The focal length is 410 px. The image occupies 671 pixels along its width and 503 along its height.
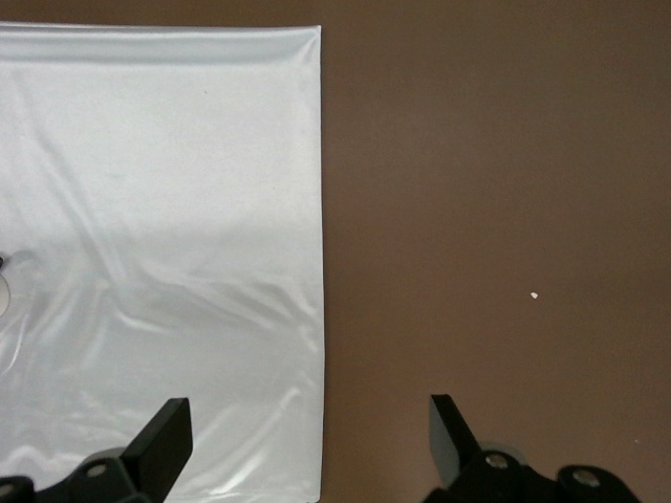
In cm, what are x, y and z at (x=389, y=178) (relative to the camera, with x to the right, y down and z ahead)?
(6.9, -10.0, 54.3)

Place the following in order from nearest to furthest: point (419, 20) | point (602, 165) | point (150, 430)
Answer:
point (150, 430) → point (419, 20) → point (602, 165)

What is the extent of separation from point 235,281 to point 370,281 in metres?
0.188

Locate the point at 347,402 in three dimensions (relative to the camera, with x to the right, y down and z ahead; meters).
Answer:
(0.014, 0.222, 0.600)

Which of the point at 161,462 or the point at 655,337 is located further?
the point at 655,337

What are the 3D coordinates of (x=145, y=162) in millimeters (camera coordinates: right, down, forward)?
(-255, -120, 535)

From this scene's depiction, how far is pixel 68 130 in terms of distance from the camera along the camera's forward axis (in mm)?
525

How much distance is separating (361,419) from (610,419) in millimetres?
381

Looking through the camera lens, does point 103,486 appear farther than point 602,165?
No

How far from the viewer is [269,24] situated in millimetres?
507

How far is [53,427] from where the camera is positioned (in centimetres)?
60.0

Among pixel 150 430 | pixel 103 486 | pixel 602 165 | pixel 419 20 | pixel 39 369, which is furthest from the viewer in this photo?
pixel 39 369

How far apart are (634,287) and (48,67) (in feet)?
2.769

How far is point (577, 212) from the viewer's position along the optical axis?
0.555m

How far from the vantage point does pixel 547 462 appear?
2.046ft

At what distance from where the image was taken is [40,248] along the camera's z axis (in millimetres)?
553

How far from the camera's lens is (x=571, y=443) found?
61.9 centimetres

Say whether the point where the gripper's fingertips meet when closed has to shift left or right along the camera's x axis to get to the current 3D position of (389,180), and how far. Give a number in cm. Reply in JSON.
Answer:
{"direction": "right", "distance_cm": 8.0}

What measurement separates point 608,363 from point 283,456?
505 mm

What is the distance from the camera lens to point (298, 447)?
1.997 feet

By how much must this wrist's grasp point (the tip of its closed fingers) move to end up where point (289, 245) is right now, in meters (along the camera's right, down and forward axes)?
(-0.055, -0.070, 0.393)

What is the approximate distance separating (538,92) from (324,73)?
28.0 centimetres

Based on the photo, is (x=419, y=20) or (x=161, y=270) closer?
(x=419, y=20)

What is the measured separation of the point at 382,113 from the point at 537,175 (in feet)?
0.741

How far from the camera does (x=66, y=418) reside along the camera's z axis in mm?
599

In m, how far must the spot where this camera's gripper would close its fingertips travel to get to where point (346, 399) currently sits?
0.464

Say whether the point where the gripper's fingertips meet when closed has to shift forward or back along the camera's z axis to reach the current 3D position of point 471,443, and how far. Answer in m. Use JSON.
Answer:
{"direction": "back", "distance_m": 0.048}
